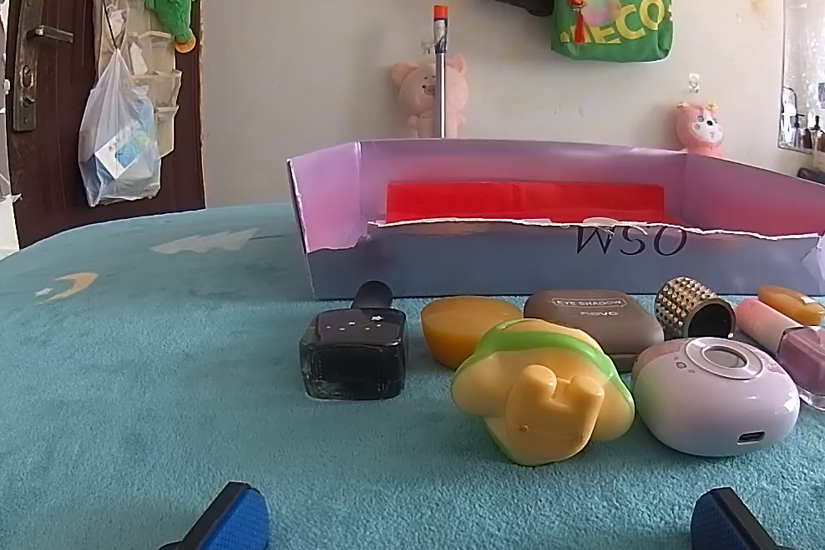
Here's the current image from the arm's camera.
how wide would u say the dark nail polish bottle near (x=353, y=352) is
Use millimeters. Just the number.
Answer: 34
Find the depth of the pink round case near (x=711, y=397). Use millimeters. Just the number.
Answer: 128
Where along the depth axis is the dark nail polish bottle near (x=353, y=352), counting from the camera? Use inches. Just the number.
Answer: 6.2
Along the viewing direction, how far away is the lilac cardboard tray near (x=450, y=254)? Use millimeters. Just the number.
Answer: 230
